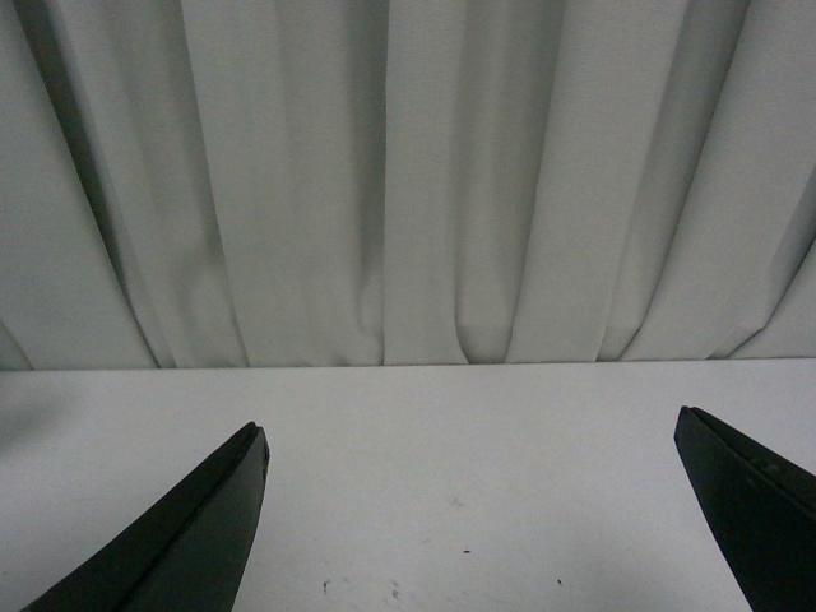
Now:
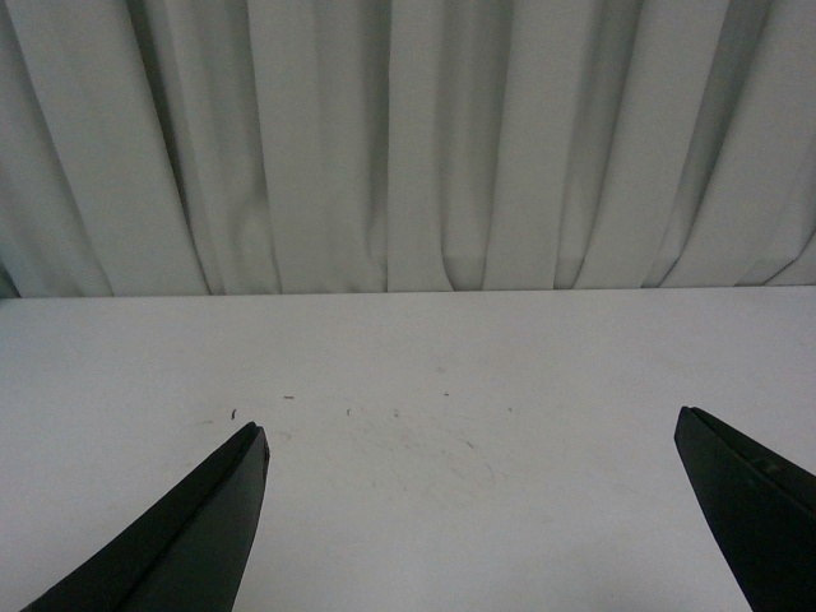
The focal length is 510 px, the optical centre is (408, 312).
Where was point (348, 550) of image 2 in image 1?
[347, 551]
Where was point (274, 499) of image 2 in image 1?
[273, 499]
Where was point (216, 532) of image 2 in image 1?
on the gripper
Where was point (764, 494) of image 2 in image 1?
on the gripper
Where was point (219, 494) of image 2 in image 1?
on the gripper
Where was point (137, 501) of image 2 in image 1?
[134, 502]
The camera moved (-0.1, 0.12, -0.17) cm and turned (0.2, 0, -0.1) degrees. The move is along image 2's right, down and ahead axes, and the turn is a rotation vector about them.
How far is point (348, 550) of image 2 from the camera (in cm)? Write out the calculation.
Match in image 1: (347, 551)
Lens distortion: small
Corrected for the turn = (347, 551) rotated by (-0.2, 0, 0.1) degrees = (346, 553)
Parallax in y = 553 - 550 = 3 px, too small to triangulate
Estimated depth: about 35.9 cm
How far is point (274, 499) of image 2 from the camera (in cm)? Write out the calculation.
Match in image 1: (273, 499)
Lens distortion: small
Corrected for the turn = (273, 499) rotated by (-0.2, 0, 0.1) degrees = (272, 501)
Parallax in x = 272 - 274 = -2 px, too small to triangulate
Estimated depth: about 39.8 cm
